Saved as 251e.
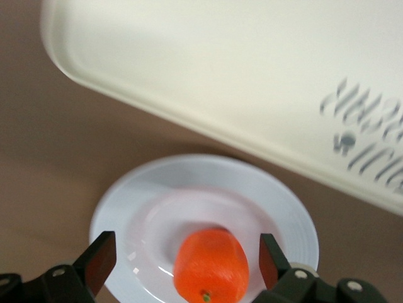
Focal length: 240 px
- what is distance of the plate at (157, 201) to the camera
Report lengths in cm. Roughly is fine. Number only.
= 23
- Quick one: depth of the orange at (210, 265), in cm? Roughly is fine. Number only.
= 20
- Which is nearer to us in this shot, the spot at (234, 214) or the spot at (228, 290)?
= spot at (228, 290)
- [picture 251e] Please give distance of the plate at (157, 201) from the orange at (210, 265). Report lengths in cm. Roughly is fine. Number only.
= 7
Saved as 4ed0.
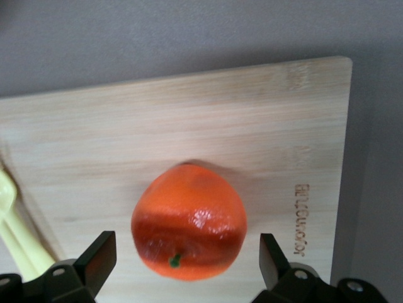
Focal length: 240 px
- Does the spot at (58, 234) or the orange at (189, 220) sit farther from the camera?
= spot at (58, 234)
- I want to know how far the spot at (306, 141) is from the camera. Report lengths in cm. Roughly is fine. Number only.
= 17
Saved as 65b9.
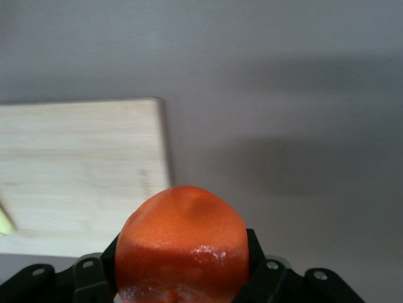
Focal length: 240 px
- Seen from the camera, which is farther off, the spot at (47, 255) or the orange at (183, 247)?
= spot at (47, 255)
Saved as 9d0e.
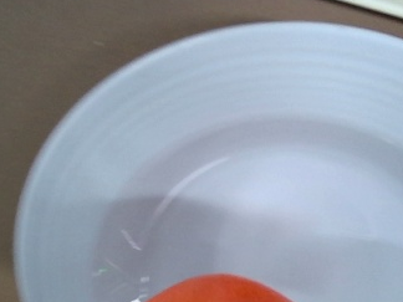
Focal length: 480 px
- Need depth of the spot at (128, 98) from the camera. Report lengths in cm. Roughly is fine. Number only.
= 17
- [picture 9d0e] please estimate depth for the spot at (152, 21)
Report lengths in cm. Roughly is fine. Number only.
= 19
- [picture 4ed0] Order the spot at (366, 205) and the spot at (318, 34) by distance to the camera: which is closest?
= spot at (318, 34)
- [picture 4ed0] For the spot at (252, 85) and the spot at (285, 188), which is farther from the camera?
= spot at (285, 188)
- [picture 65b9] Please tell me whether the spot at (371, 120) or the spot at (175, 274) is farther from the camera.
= spot at (371, 120)
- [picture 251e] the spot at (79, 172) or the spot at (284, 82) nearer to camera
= spot at (284, 82)
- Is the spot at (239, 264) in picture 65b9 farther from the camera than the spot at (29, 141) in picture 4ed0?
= no
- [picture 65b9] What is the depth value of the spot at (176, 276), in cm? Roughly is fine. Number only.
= 11
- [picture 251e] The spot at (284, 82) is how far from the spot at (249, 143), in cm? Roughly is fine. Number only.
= 6
